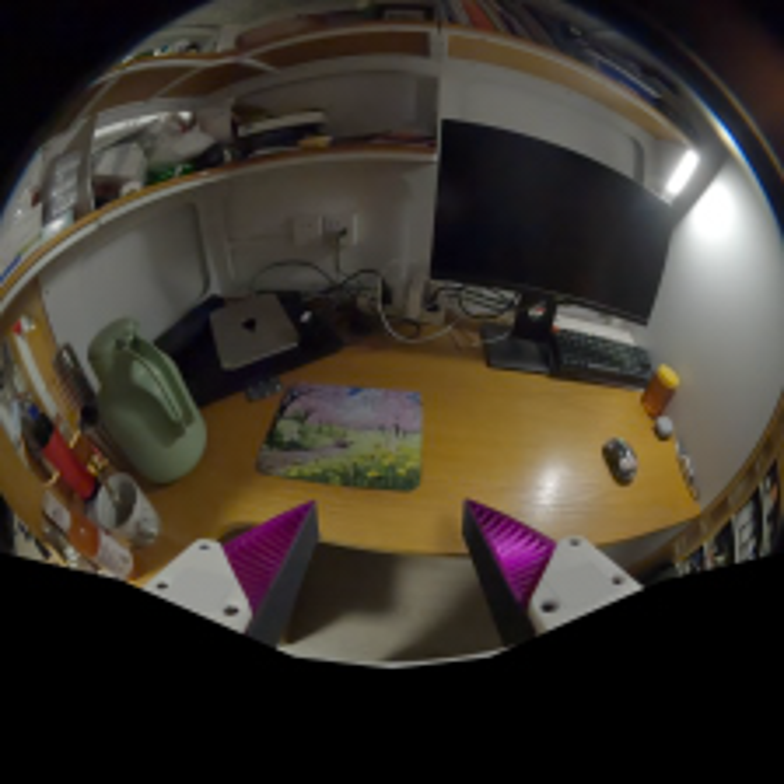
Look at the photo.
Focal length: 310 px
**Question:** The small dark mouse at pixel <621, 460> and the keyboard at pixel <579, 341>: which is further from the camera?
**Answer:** The keyboard.

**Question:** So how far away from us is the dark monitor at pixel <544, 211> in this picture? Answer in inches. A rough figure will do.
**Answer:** 18 in.

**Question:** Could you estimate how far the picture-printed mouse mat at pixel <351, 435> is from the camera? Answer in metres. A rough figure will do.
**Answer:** 0.51 m.

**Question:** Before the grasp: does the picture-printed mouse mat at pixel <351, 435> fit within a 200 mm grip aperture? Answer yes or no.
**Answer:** No.

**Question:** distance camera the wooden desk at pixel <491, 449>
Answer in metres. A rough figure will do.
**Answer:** 0.51 m.

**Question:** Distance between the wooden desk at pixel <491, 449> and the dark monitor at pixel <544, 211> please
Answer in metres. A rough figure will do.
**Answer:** 0.45 m.

